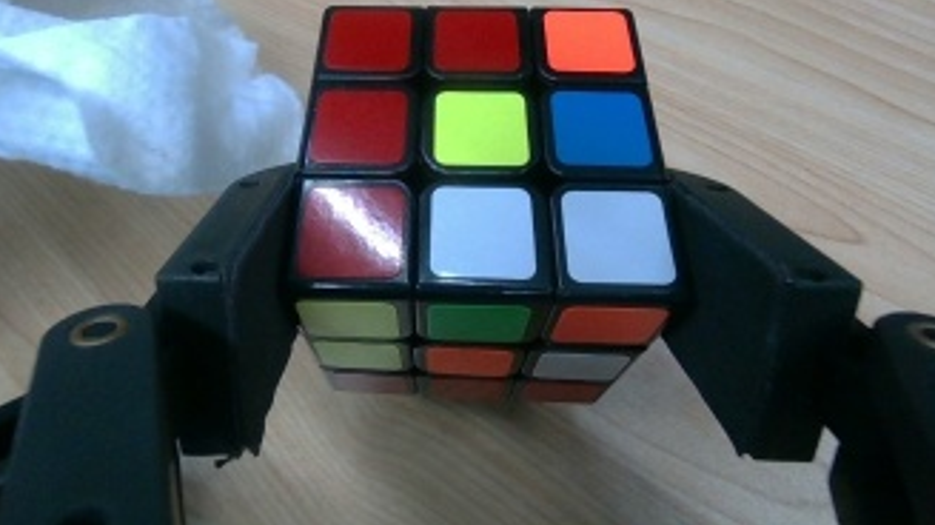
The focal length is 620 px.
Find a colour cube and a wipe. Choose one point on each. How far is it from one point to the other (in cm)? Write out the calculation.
Colour cube: pixel (486, 275), depth: about 7.4 cm
Wipe: pixel (64, 55), depth: about 11.0 cm
Difference across the image: about 7.8 cm
Depth difference = 11.0 - 7.4 = 3.6 cm
Straight-line distance = sqrt(difference across the image^2 + depth difference^2) = sqrt(7.8^2 + 3.6^2) = 8.6 cm
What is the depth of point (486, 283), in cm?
7.3
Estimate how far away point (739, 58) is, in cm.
19.9
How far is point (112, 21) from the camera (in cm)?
11.5
